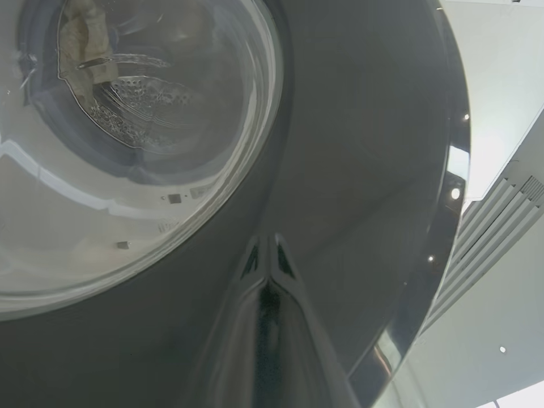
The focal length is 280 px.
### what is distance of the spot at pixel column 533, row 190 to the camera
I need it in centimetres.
150.9 centimetres

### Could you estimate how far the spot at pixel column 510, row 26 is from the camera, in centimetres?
76.8 centimetres

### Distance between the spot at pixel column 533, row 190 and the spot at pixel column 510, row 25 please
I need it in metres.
1.142 metres

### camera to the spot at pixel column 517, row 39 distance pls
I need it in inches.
31.5 inches

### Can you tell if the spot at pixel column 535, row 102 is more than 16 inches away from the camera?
yes

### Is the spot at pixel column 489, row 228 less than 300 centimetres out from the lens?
yes

